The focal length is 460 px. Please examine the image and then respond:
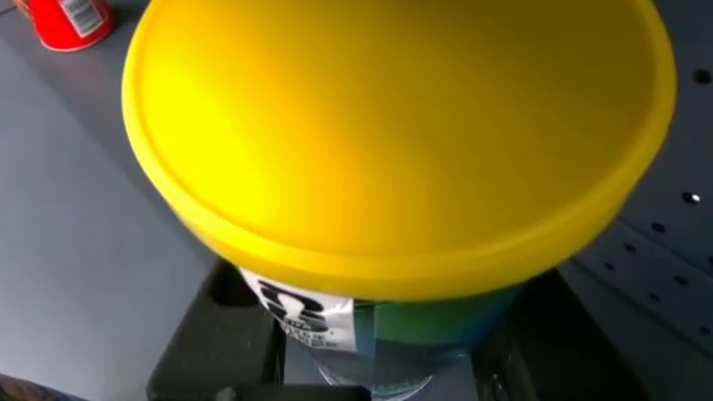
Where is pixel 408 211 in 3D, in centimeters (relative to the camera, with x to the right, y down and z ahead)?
(0.5, 0.1, 4.9)

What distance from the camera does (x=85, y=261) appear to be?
0.26 m

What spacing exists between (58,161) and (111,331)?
14.3 cm

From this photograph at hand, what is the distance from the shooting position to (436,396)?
21.5 cm

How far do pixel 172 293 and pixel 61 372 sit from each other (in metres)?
0.06

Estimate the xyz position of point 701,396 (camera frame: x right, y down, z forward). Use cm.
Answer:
(15.9, 9.1, 22.9)

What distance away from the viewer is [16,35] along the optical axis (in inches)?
15.75

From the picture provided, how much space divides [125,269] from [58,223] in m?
0.06

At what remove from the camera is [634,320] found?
0.25 meters

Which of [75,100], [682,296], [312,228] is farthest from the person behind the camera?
[75,100]

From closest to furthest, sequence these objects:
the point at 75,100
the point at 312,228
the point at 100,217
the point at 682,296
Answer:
the point at 312,228, the point at 682,296, the point at 100,217, the point at 75,100

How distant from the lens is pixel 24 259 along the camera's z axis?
266 millimetres

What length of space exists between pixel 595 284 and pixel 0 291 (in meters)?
0.33

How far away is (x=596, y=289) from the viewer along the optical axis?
0.26 meters

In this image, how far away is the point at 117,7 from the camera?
40.8 cm

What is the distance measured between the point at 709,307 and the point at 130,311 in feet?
0.92

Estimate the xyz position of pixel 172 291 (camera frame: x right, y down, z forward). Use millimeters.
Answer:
(-101, 50, 249)

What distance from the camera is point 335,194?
0.05 m

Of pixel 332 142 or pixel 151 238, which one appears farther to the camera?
pixel 151 238

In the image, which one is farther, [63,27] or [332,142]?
[63,27]

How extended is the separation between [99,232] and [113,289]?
4.2 centimetres

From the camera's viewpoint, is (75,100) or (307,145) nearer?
(307,145)

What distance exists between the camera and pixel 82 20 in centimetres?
35.9
